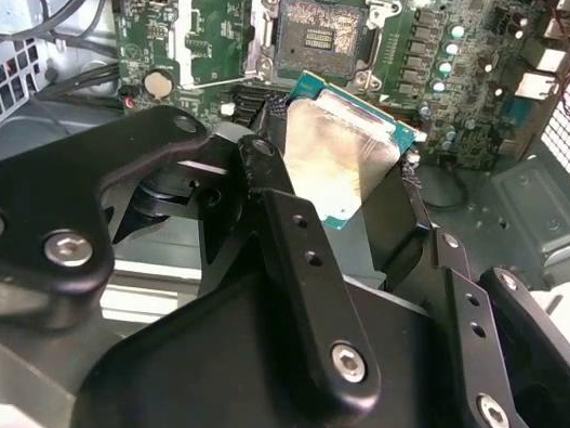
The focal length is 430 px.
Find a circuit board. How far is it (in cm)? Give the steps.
Pixel: (409, 11)
Opposite edges: (118, 43), (524, 43)
Span in pixels = 524 - 118 = 406 px
Actual span: about 28.6 cm
Distance from the camera = focal length * actual span / span in pixels = 430 * 28.6 / 406 = 30.3 cm
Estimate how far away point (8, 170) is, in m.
0.07
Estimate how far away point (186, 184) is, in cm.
10.6
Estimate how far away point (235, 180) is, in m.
0.11
